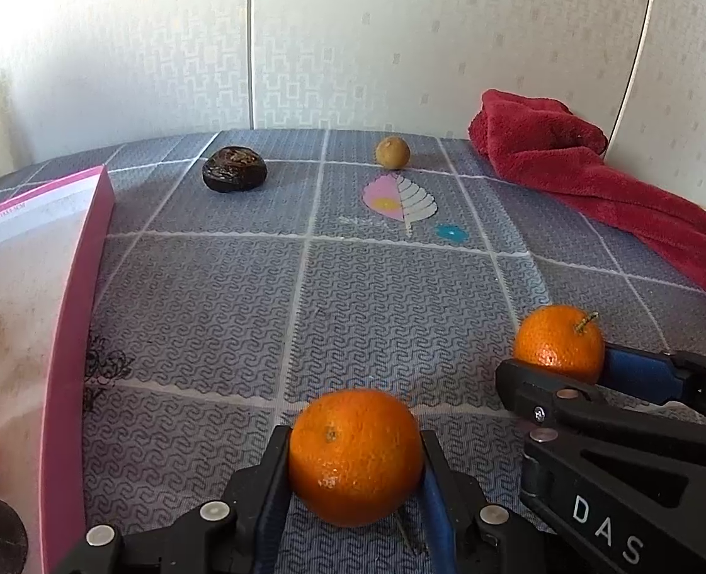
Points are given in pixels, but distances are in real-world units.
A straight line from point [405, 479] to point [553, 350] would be 74 mm long.
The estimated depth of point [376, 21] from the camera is 287 mm.
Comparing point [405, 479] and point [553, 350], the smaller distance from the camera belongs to point [405, 479].
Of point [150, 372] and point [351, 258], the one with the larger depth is point [351, 258].
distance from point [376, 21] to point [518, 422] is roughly 332 mm
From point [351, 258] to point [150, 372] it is 112 mm.
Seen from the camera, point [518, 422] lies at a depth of 132 mm.
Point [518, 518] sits 67 mm from the camera.
